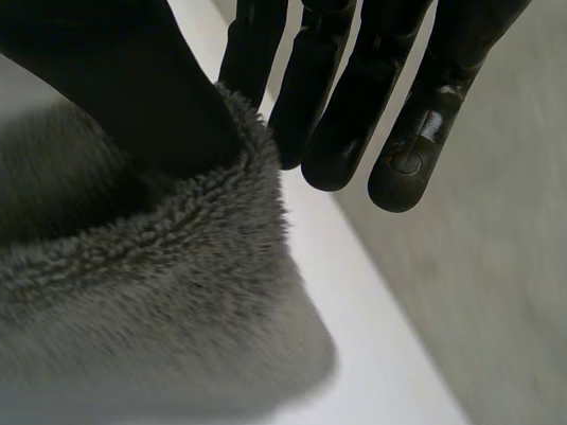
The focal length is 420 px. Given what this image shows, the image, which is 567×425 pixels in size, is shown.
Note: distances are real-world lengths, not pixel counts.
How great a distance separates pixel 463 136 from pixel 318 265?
0.997ft

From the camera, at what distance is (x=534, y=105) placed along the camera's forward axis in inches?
23.27

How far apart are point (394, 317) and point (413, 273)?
0.248 feet

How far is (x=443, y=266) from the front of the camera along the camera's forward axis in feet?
2.094

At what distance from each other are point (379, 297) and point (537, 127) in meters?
0.327

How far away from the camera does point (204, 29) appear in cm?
71.5

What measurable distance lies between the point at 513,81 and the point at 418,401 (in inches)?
18.16

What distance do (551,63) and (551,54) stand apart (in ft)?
0.040

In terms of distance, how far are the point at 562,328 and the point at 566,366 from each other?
0.049 m

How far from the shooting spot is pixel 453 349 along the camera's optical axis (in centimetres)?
62.7

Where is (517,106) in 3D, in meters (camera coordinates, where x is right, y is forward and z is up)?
(0.334, 0.601, 0.152)

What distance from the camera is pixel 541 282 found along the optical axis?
0.580 metres

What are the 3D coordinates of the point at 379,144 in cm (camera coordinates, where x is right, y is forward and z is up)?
(15.9, 69.4, 11.2)

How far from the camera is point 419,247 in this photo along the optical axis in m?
0.656

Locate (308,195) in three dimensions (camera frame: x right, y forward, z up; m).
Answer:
(0.039, 0.649, 0.026)

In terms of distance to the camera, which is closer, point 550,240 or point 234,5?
point 550,240

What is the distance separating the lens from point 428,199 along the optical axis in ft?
2.140

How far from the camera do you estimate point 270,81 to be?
79.1 cm

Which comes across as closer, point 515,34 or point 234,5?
point 515,34

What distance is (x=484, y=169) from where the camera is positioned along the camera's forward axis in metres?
0.618
